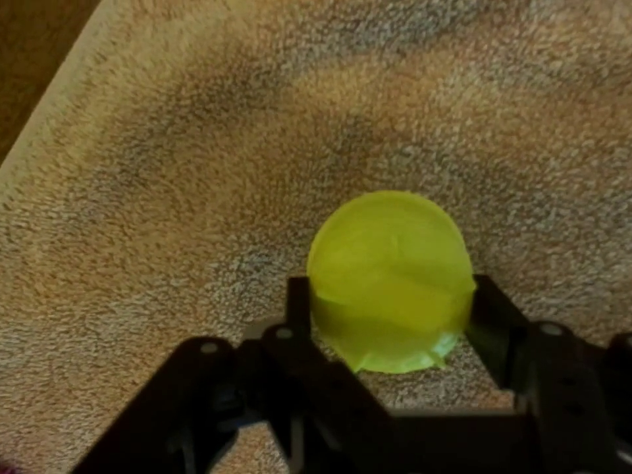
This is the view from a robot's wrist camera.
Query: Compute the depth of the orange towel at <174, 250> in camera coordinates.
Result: about 19.0 cm
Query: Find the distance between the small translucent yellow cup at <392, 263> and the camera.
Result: about 14.4 cm
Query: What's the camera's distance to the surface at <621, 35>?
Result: about 16.0 cm
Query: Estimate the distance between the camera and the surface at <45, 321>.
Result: about 20.2 cm
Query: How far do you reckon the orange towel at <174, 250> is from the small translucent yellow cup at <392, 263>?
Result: about 9.1 cm
